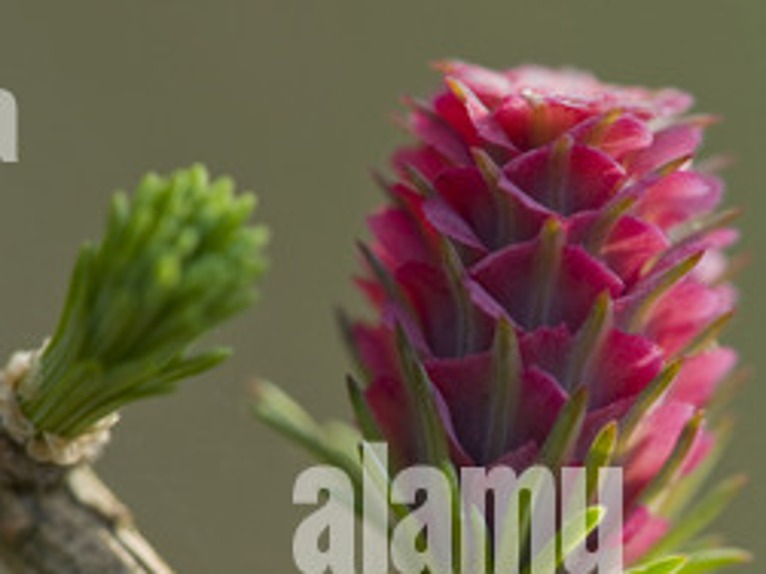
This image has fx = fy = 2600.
What gripper opening do I need for the pink larch cone near column 553, row 273 in millimetres?

Around 10 mm across.

Distance of the pink larch cone near column 553, row 273 from the lens in millimetres?

The depth is 65 mm.

